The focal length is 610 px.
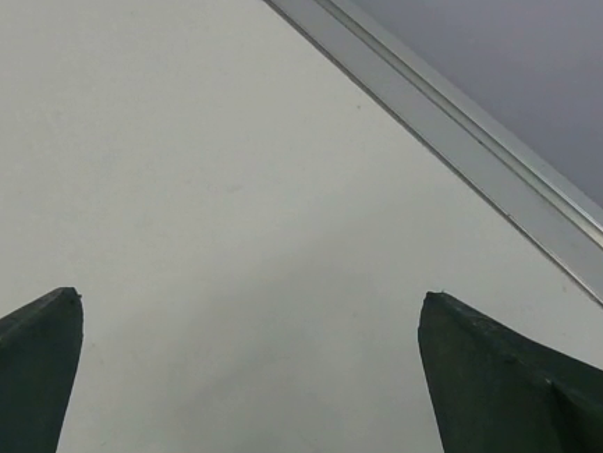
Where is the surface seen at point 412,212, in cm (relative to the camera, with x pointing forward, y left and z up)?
(28.1, -5.0, 0.6)

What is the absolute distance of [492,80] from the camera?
13.66 inches

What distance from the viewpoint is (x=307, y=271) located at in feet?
0.856

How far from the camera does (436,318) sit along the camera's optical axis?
140 millimetres

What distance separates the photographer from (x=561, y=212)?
29.5cm

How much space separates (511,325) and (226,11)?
23.6 cm

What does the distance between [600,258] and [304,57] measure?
0.180 m

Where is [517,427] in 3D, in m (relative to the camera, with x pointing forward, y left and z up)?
(0.097, -0.034, -0.032)

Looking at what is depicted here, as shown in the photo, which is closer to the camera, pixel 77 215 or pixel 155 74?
pixel 77 215

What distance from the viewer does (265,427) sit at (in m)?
0.224

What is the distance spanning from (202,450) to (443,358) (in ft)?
0.394

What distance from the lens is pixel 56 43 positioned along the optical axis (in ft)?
1.104

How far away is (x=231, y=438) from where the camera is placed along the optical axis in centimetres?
22.1

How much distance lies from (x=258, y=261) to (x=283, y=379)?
5.4 centimetres

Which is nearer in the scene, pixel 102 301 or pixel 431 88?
pixel 102 301

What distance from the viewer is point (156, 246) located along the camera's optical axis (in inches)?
10.43

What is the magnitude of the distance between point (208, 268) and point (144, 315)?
0.111 feet

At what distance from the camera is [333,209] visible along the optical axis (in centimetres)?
28.0

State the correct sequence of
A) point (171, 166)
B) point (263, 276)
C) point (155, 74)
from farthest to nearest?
point (155, 74) → point (171, 166) → point (263, 276)

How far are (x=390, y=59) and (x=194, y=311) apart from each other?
196 millimetres

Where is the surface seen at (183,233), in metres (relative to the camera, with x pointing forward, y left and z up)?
(0.269, 0.053, -0.003)

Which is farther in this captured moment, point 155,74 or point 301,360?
point 155,74

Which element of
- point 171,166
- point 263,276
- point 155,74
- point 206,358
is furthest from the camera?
point 155,74
